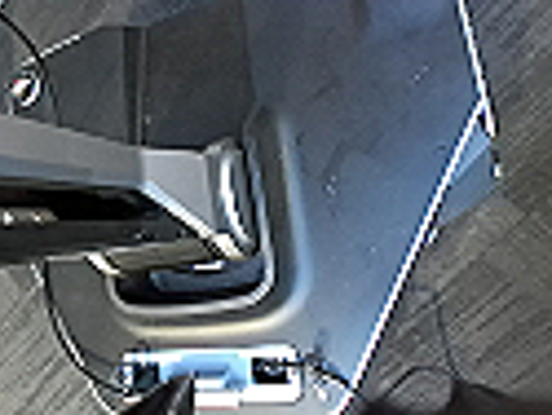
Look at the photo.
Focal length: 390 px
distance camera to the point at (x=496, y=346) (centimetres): 61.9
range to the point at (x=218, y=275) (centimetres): 47.8
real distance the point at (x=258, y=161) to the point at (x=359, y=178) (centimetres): 10.6
